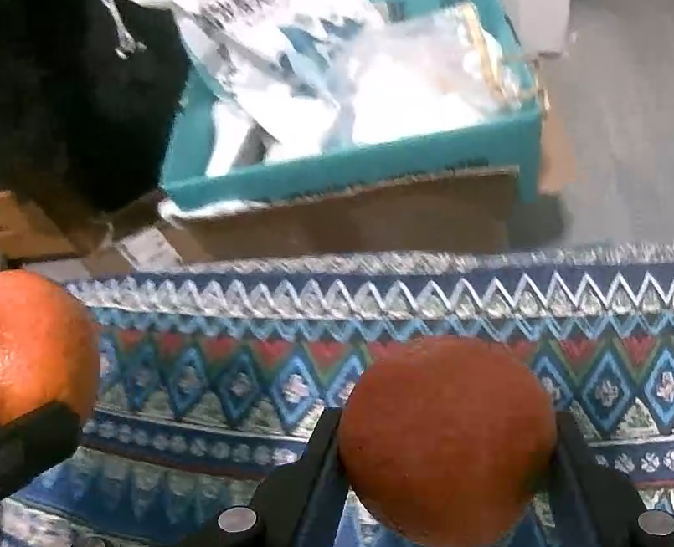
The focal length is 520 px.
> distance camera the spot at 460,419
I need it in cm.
Looks like 9.2cm.
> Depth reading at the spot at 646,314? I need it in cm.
24.8cm from the camera.
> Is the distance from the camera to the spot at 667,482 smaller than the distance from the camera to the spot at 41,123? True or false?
True
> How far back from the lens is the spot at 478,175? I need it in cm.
Roughly 43.6cm from the viewpoint.
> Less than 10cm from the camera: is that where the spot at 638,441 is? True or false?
False
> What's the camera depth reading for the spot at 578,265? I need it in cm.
The depth is 26.5cm.
